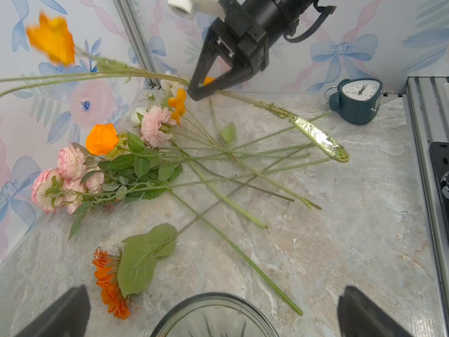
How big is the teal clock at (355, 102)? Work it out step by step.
Real span ≈ 9.2 cm
Opposite edges: (355, 79), (355, 123)
Span in the image = 123 - 79 = 44 px
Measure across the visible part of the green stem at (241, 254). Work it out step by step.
Real span ≈ 27.1 cm
Opposite edges: (181, 197), (303, 313)
Span in the image = √((303 - 181)² + (313 - 197)²) = 168 px
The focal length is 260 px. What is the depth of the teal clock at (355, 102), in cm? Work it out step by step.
Depth = focal length · real span / span in the image = 260 · 9.2 / 44 = 54.4 cm
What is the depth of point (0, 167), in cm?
51.2
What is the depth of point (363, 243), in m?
0.39
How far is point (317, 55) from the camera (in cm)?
64.6
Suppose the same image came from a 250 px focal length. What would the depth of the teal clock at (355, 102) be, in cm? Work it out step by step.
Depth = focal length · real span / span in the image = 250 · 9.2 / 44 = 52.3 cm
